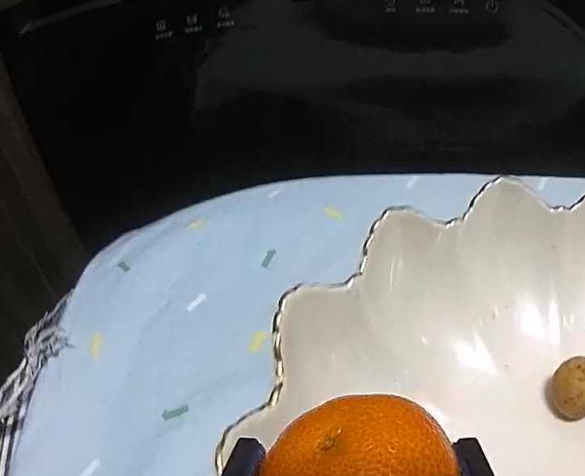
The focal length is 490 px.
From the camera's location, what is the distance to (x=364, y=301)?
194 mm

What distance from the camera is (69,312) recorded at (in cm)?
28.3

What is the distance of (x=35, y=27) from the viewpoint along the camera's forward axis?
0.37 metres

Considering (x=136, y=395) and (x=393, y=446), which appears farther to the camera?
(x=136, y=395)

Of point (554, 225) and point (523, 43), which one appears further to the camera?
point (523, 43)

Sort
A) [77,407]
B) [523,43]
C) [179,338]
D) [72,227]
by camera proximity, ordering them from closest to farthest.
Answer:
[77,407] → [179,338] → [523,43] → [72,227]

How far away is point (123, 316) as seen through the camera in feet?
0.90

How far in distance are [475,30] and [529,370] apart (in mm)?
286

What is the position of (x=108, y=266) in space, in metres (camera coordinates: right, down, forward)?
(-0.123, 0.015, 0.312)

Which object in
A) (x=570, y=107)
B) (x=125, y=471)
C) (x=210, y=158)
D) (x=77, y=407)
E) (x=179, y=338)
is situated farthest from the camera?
(x=210, y=158)

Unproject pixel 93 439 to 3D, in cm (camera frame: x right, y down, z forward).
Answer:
(-10.2, 9.4, 21.5)

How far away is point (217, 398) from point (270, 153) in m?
0.28

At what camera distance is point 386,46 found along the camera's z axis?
383mm

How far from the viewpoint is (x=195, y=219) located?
33.8 centimetres

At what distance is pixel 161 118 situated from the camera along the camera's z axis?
0.44 m

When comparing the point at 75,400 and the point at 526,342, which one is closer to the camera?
the point at 526,342

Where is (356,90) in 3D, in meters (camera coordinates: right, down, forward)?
(0.052, -0.129, 0.413)

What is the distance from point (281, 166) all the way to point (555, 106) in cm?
26.4

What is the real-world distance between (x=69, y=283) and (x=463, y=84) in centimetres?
48.8

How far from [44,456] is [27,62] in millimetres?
356

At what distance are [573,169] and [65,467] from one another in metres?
0.49

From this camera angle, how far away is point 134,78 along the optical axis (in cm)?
41.3

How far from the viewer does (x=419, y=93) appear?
1.340 feet
